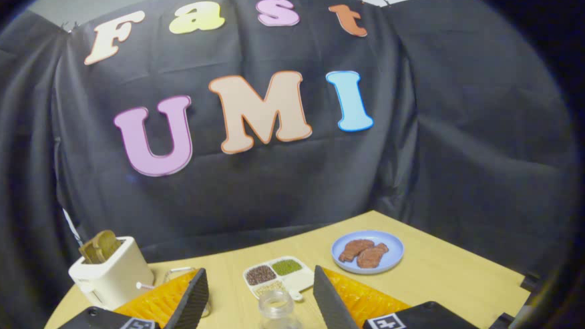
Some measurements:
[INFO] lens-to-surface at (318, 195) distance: 82.1 centimetres
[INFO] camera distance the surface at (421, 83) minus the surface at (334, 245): 55.7 centimetres
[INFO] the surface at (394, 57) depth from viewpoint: 105.3 centimetres
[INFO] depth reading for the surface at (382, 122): 97.1 centimetres
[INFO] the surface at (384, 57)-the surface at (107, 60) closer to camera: the surface at (107, 60)
